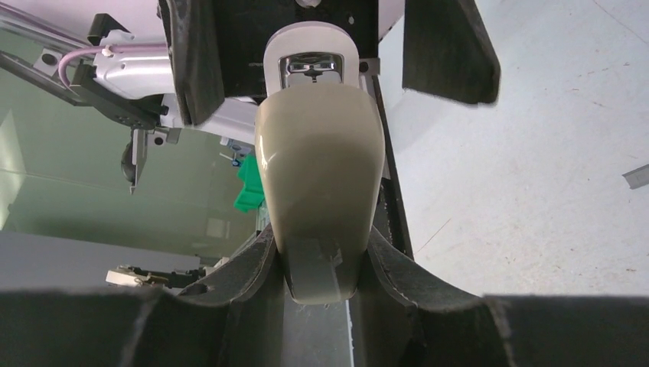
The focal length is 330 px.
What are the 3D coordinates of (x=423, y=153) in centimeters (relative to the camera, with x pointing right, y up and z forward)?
(14.2, 4.5, 48.5)

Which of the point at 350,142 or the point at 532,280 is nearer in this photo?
the point at 350,142

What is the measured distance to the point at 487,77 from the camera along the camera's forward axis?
4.09 inches

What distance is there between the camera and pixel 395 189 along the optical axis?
52.4cm

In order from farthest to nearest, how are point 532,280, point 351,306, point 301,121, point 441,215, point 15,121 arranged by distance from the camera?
point 15,121 > point 351,306 > point 441,215 > point 532,280 > point 301,121

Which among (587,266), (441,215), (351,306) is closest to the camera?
(587,266)

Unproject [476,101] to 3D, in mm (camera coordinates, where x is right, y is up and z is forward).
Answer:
(50, 28, 110)

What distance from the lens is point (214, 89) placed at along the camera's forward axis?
12.8cm

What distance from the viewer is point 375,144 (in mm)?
66

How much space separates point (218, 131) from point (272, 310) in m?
0.422

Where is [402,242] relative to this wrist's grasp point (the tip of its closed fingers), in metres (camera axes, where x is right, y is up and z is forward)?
(0.112, -0.070, 0.335)

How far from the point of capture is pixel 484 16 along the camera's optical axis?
1.462ft

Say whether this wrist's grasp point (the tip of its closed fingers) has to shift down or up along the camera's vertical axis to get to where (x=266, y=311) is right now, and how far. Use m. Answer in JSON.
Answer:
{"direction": "down", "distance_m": 0.017}

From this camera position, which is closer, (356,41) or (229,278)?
(229,278)

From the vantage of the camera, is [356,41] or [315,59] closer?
[315,59]

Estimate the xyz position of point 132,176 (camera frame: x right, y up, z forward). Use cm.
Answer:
(-45.6, 1.7, 76.5)

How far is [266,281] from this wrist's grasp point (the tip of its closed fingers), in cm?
6.6

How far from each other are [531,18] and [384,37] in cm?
31.5

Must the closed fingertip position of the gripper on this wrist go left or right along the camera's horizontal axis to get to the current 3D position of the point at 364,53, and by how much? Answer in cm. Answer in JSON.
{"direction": "right", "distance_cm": 2.3}

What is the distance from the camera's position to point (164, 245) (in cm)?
198.4

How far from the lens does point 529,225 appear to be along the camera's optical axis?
0.331m

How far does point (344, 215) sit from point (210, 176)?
5.766ft

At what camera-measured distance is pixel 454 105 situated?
45.5 cm

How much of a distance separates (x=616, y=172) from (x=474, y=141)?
0.502ft

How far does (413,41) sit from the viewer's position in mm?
152

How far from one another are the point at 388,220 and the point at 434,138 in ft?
0.468

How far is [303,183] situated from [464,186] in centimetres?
38.2
